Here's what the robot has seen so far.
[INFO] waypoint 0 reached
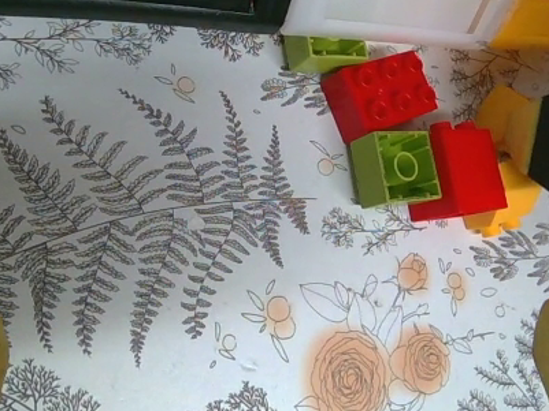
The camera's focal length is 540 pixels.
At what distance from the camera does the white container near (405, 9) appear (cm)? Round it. 24 cm
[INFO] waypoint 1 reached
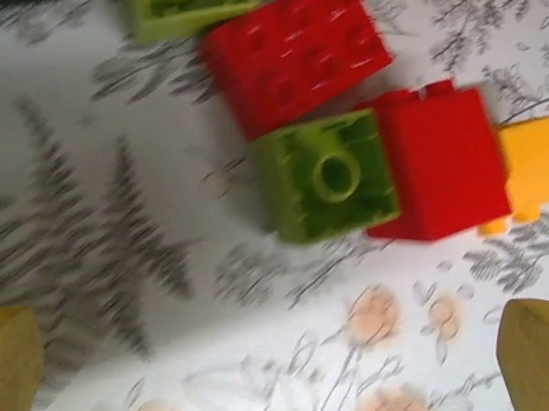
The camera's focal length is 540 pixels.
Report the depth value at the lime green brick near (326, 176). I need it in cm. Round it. 15 cm
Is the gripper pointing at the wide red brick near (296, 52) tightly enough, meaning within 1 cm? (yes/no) no
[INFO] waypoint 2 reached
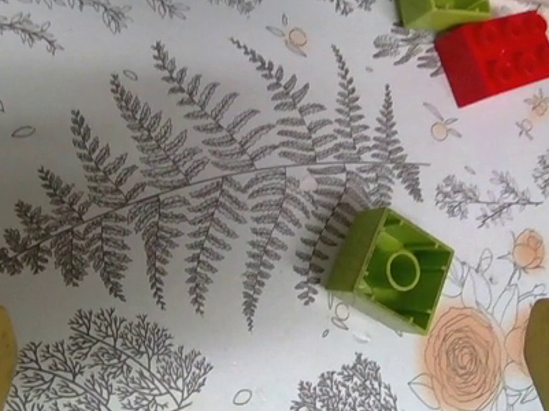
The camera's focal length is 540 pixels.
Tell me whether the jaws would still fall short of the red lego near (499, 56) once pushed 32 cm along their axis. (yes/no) no
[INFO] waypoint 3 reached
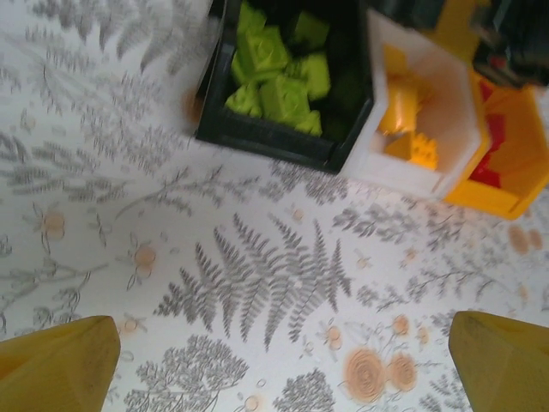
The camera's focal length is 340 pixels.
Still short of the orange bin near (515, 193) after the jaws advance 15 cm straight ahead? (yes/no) yes
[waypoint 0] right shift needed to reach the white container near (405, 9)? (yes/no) yes
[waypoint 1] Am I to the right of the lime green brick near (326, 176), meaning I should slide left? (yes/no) no
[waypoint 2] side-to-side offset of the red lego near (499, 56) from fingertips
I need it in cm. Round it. 10 cm right
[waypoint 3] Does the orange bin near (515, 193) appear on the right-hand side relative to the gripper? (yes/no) yes
